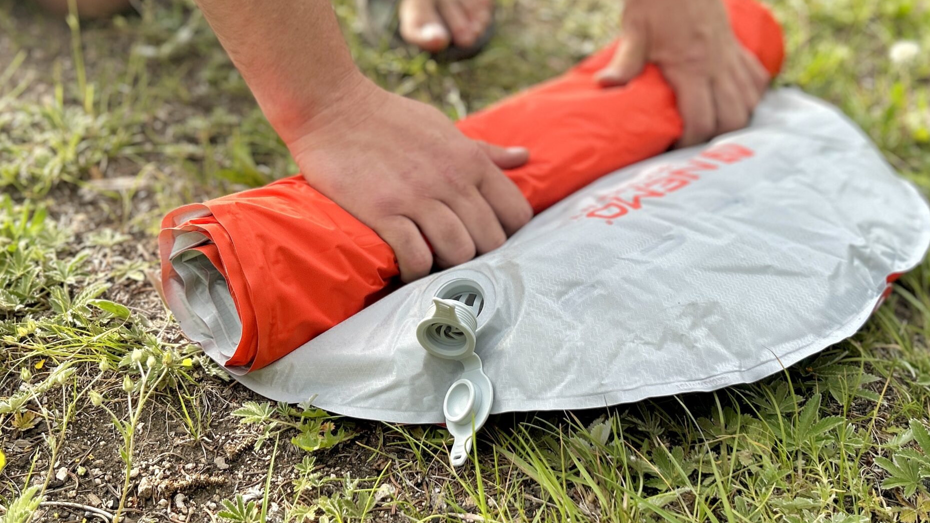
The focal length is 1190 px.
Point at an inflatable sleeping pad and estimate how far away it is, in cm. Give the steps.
Pixel: (576, 267)
Edges: (185, 331), (922, 202)
Size in the image = √((922 − 185)² + (331 − 202)²) = 748 px
Physical size ≈ 46.5 cm
Depth = focal length × physical size / size in the image = 1190 × 46.5 / 748 = 74.0 cm
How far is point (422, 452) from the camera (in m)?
0.722
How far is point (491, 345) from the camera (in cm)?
72.1
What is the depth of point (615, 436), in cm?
72.5
